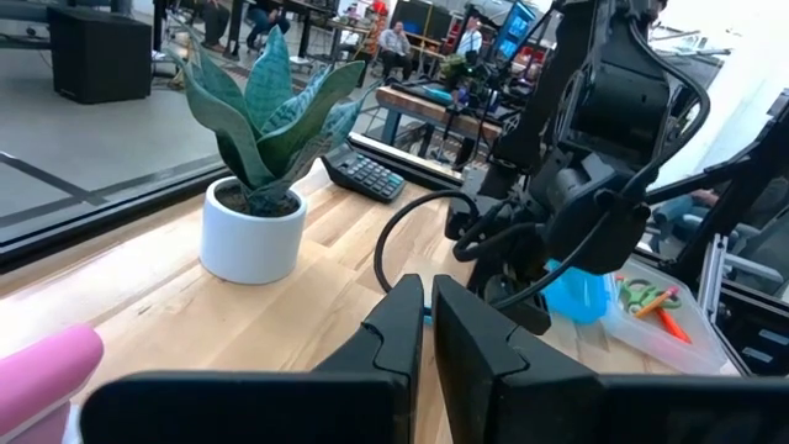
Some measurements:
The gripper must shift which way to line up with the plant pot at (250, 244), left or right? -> Going by the photo, left.
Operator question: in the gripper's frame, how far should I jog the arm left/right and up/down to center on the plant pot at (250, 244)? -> Move the gripper 148 millimetres to the left and 89 millimetres down.
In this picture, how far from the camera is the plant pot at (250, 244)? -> Close to 374 millimetres.
